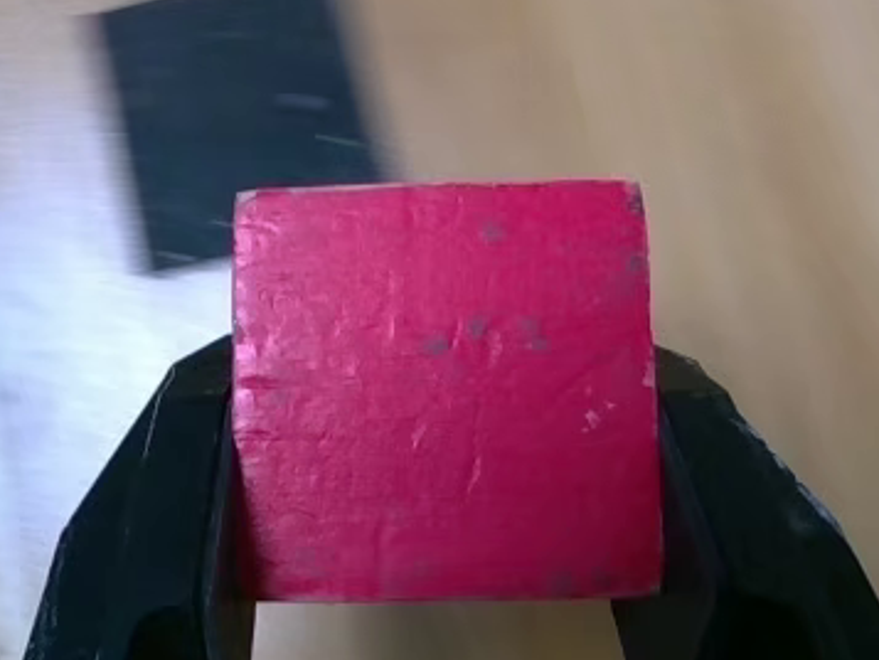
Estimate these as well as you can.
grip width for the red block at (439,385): 1.6 inches
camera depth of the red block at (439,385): 3.6 inches
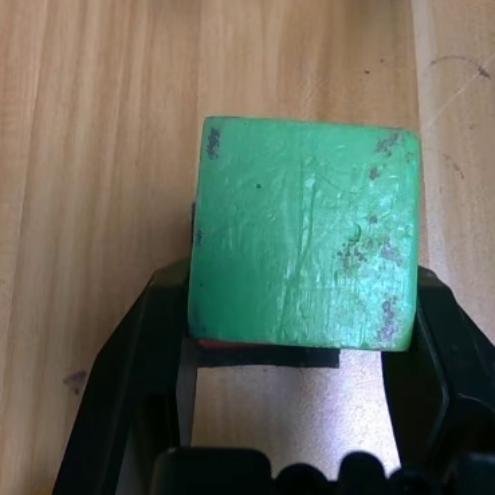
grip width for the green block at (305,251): 1.5 inches
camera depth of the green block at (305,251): 3.5 inches
